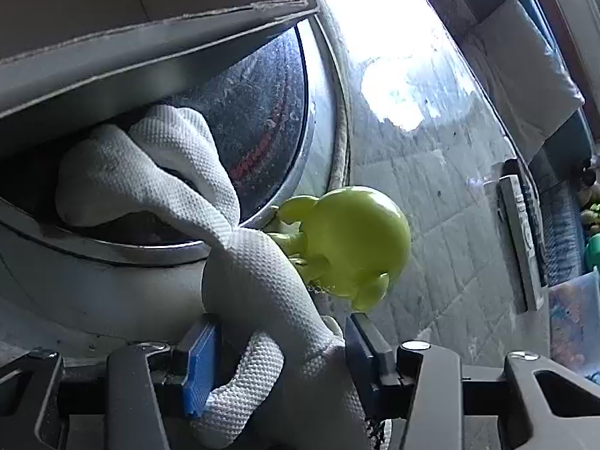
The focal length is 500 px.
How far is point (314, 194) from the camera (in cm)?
24.7
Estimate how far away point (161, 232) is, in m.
0.171
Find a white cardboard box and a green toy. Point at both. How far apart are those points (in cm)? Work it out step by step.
White cardboard box: pixel (34, 27), depth ≈ 14.1 cm
Green toy: pixel (350, 247), depth ≈ 19.1 cm
Difference across the image ≈ 13.2 cm
Depth difference = 19.1 − 14.1 = 5.0 cm
Total distance = √(difference across the image² + depth difference²) = √(13.2² + 5.0²) = 14.1 cm
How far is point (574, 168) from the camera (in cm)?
210.6
